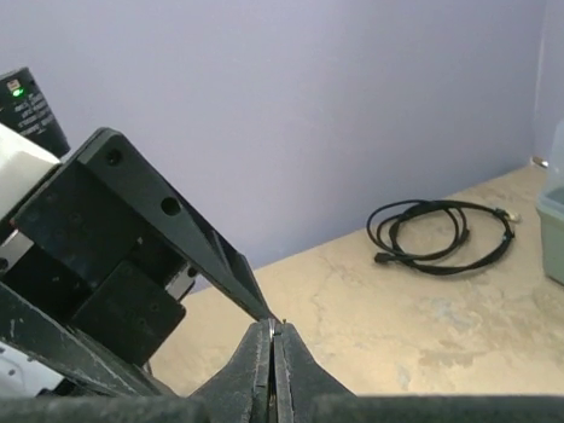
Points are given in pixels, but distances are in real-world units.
point (290, 318)–point (516, 58) distance = 56.1 cm
deeper of point (290, 318) and point (516, 58) = point (516, 58)
deeper of point (337, 98) and point (50, 248) = point (337, 98)
point (478, 156) behind point (15, 38) (depth) = 32.3 cm
